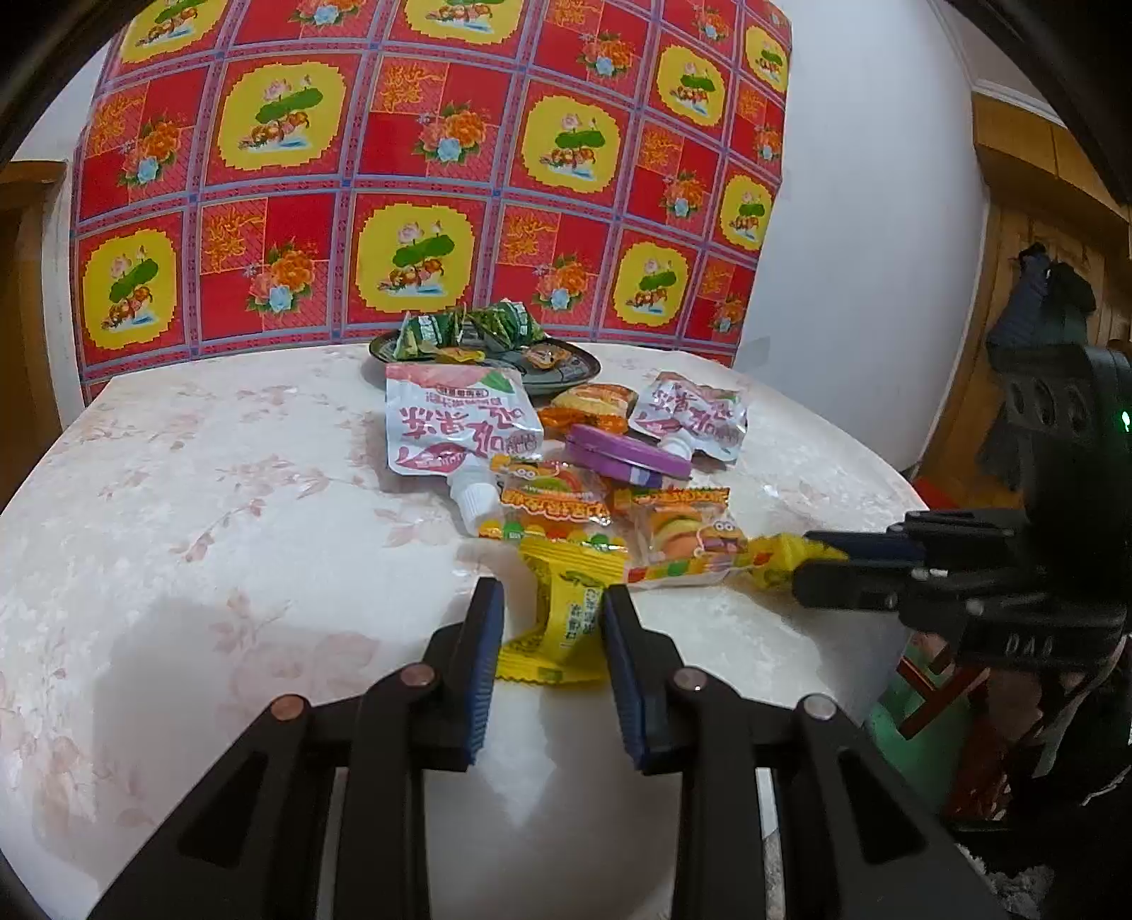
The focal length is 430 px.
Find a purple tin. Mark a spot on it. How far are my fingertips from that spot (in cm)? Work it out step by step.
Where the fingertips would meet: pixel (547, 595), depth ≈ 13.1 cm
Purple tin: pixel (622, 458), depth ≈ 17.0 cm
Forward = object depth - fingertip depth = 17.0 - 13.1 = 3.9 cm
Right of the fingertips ≈ 3.0 cm
Down from the fingertips ≈ -4.4 cm
Distance = sqrt(forward^2 + right^2 + down^2) = sqrt(3.9^2 + 3.0^2 + (-4.4)^2) = 6.6 cm
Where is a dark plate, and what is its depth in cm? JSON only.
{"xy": [587, 365], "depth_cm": 33.0}
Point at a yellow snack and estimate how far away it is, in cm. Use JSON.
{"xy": [559, 650], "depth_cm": 11.1}
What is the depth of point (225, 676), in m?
0.086
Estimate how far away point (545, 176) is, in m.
0.364
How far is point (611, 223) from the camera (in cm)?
42.5
